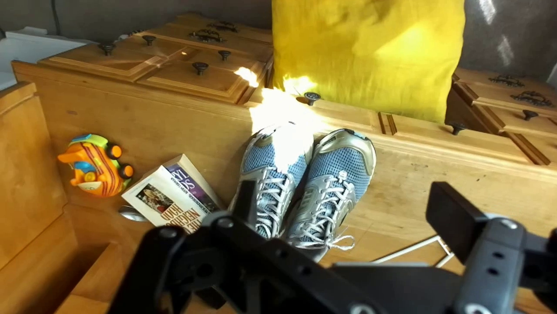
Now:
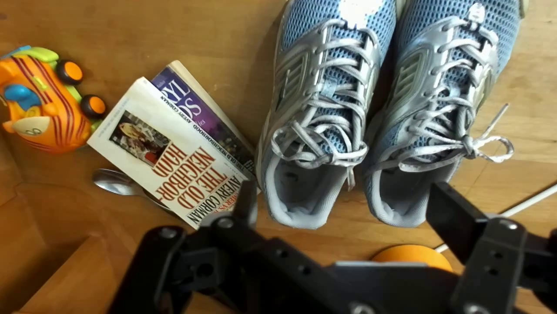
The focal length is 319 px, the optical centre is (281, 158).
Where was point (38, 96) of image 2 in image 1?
[94, 168]
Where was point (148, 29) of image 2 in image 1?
[166, 135]
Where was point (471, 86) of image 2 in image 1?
[336, 210]
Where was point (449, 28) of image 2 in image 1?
[327, 181]
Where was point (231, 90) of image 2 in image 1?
[214, 174]
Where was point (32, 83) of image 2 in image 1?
[93, 161]
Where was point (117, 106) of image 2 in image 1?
[144, 180]
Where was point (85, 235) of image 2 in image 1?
[107, 242]
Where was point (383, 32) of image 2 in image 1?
[297, 173]
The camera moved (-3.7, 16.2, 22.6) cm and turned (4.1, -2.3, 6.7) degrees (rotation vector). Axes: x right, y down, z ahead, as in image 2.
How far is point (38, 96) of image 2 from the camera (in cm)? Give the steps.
Same point in image 1: (94, 168)
Lens distortion: small
With the camera's turn undone = (94, 168) rotated by (-4.1, 2.3, -6.7) degrees = (113, 211)
Parallax in y = 211 − 96 = 115 px
Pixels from centre = 211 − 158 = 53 px
Depth = (focal length × move down − pixels from centre × move ahead) ÷ parallax = (319 × 16.2 − 53 × 22.6) ÷ 115 = (5167.8 − 1197.8) ÷ 115 = 3970 ÷ 115 = 34.5 cm
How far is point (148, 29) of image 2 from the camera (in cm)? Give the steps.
Same point in image 1: (166, 135)
Lens distortion: small
With the camera's turn undone = (166, 135) rotated by (-4.1, 2.3, -6.7) degrees = (180, 171)
Parallax in y = 171 − 29 = 142 px
Pixels from centre = 171 − 158 = 13 px
Depth = (focal length × move down − pixels from centre × move ahead) ÷ parallax = (319 × 16.2 − 13 × 22.6) ÷ 142 = (5167.8 − 293.8) ÷ 142 = 4874 ÷ 142 = 34.3 cm
